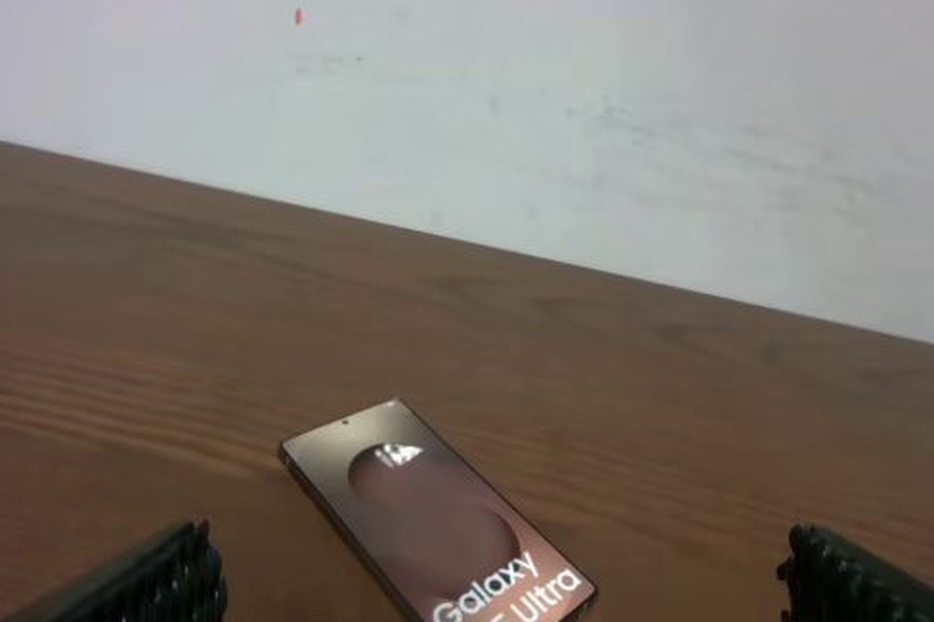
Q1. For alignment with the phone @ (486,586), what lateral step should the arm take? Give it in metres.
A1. left by 0.013

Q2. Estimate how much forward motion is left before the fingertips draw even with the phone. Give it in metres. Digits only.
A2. 0.129

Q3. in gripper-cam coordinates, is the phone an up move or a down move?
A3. down

